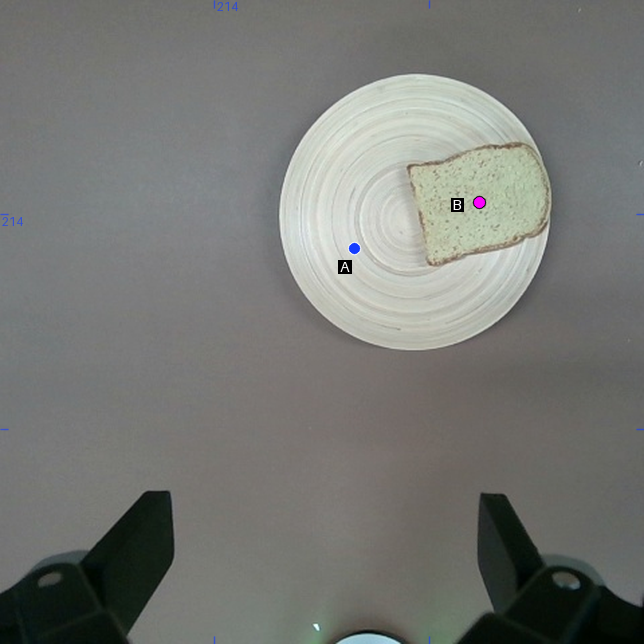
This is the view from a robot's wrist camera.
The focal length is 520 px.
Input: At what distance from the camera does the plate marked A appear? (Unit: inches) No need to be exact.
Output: 24
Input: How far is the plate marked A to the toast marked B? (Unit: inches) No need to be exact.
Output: 6
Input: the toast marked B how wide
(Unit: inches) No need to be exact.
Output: 6
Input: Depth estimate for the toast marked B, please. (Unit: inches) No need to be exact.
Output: 23
